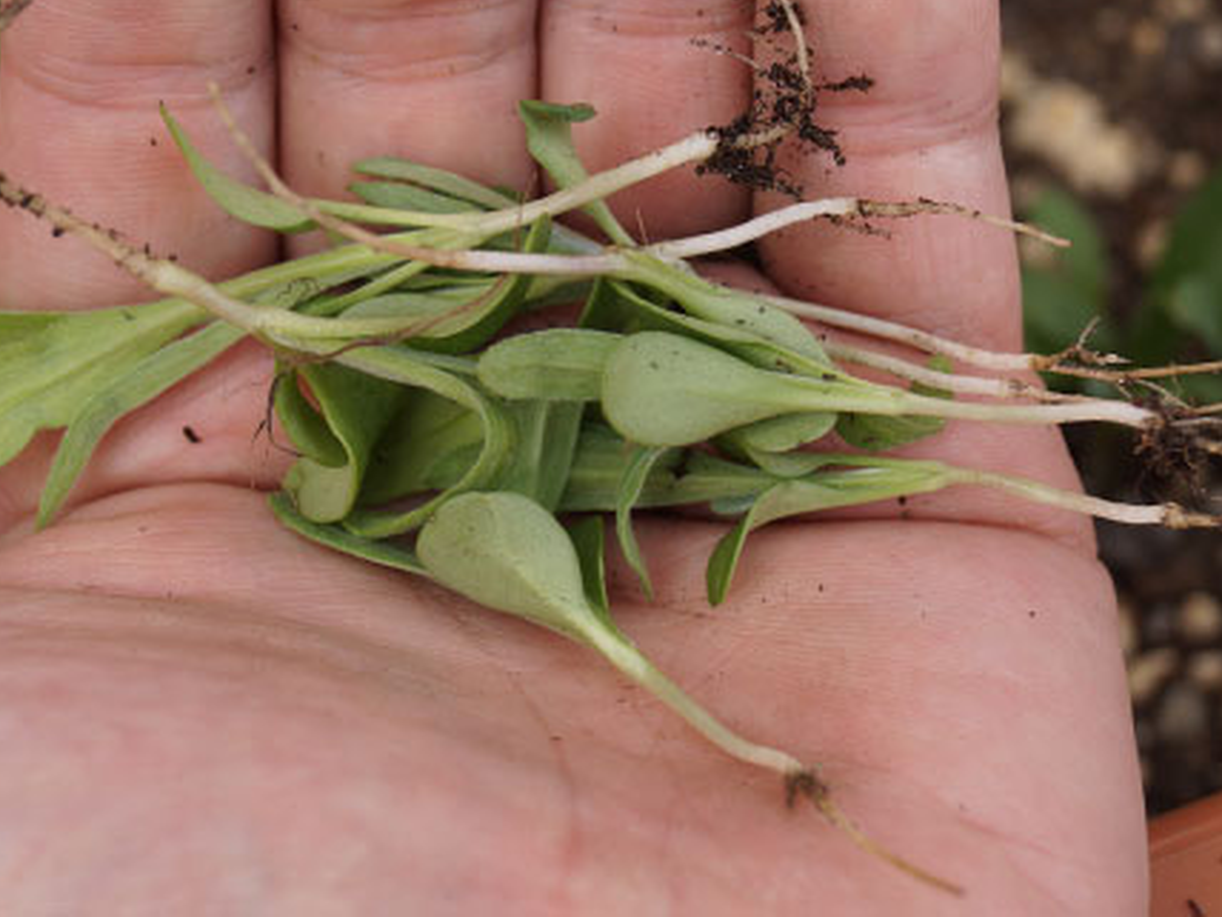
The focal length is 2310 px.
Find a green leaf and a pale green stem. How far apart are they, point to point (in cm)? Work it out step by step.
Green leaf: at (18, 395), depth ≈ 18.8 cm
Pale green stem: at (980, 384), depth ≈ 17.9 cm
Offset in the image plane ≈ 7.7 cm
Depth offset = 18.8 - 17.9 = 0.9 cm
Distance = sqrt(offset in the image plane^2 + depth offset^2) = sqrt(7.7^2 + 0.9^2) = 7.8 cm
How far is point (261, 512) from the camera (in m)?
0.187
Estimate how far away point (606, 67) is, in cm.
20.0
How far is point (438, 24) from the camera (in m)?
0.198
